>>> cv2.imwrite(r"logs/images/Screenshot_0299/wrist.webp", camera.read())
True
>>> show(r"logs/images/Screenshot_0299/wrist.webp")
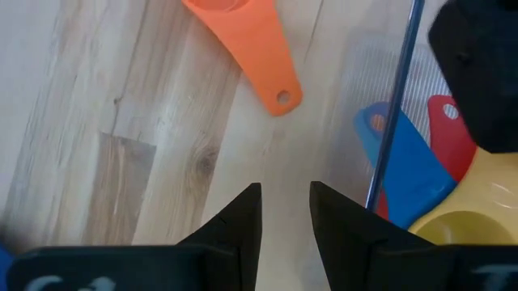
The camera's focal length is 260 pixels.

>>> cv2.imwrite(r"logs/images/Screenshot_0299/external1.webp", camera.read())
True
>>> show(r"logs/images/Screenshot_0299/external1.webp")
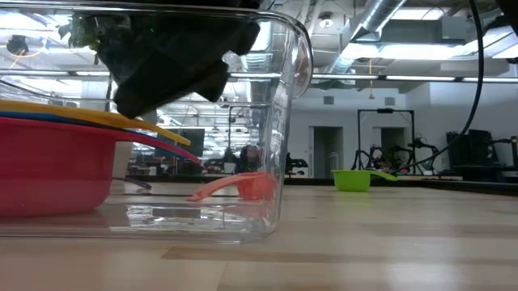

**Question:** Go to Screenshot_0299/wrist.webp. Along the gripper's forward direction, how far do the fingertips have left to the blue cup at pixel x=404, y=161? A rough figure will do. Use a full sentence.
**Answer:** The fingertips would draw level with the blue cup at pixel x=404, y=161 after a forward move of 36 millimetres.

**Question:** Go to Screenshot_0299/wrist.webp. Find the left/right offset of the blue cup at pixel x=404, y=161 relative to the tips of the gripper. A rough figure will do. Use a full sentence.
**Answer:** The horizontal offset in the image from the tool tip to the blue cup at pixel x=404, y=161 is 69 millimetres right.

